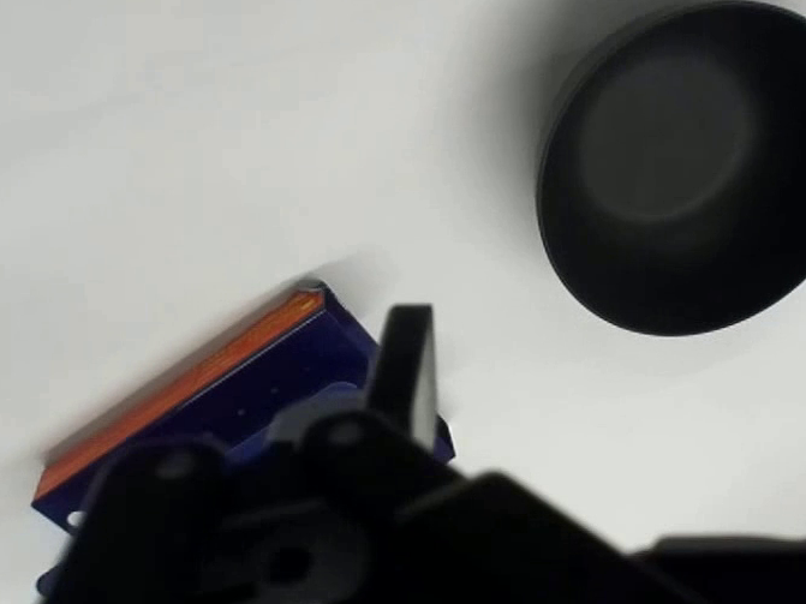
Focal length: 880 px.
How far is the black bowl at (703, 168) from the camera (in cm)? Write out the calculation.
Physical span ≈ 15.8 cm
Opposite edges: (659, 15), (749, 318)
Span in pixels = √((749 − 659)² + (318 − 15)²) = 316 px
Distance from the camera = focal length × physical span ÷ span in pixels = 880 × 15.8 ÷ 316 = 44.0 cm
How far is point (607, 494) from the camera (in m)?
0.556
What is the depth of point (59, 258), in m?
0.419
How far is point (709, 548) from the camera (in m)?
0.093
